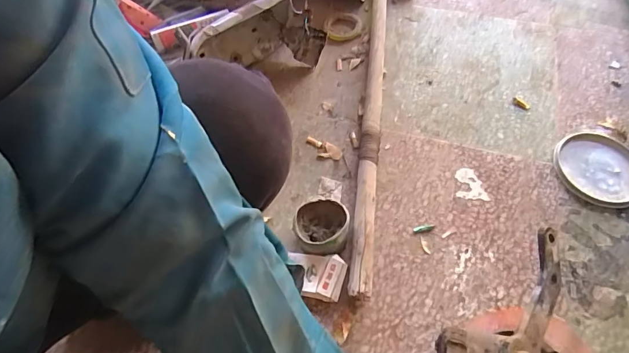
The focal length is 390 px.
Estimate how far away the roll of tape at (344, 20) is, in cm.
97.4
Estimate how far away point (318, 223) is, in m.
0.611
